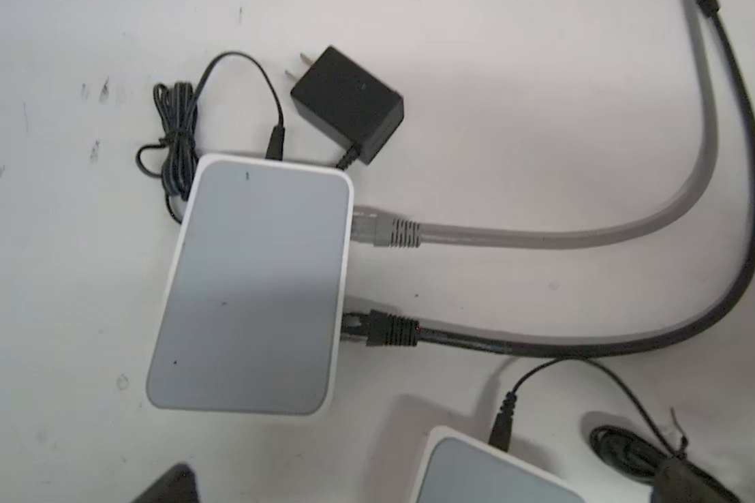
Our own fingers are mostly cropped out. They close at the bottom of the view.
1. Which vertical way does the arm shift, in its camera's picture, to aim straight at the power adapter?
Up
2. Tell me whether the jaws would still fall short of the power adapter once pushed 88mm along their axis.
Yes
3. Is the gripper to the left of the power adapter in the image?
No
